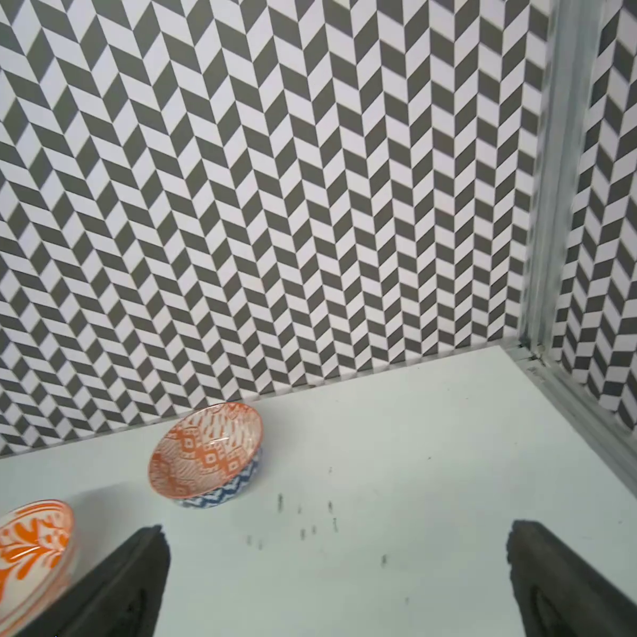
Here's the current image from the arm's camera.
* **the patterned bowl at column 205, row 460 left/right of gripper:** left
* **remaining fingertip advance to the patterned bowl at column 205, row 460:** 240 millimetres
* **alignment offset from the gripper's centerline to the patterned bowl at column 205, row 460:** 130 millimetres left, 216 millimetres down
